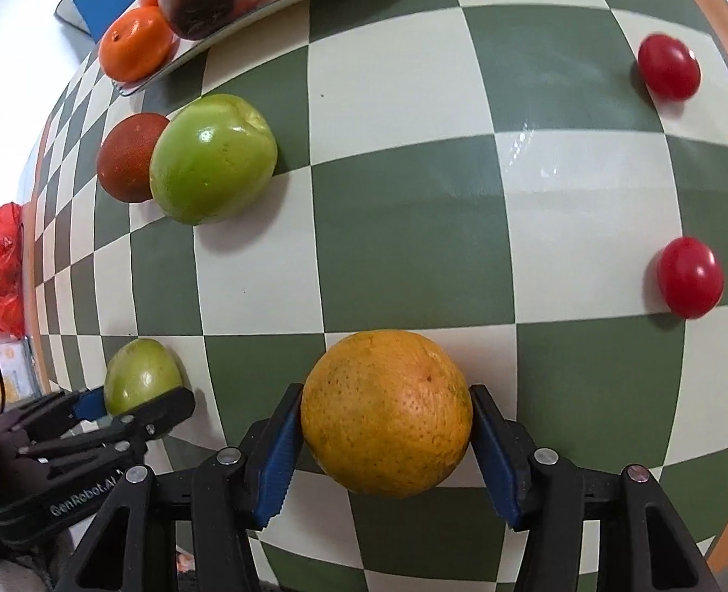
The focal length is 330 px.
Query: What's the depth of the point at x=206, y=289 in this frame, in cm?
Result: 17.1
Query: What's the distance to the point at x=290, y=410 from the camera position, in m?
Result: 0.099
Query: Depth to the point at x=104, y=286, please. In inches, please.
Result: 8.8
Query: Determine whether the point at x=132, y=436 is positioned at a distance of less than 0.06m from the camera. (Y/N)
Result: N
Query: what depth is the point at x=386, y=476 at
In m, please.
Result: 0.083
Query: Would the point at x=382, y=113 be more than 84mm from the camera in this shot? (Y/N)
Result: Y
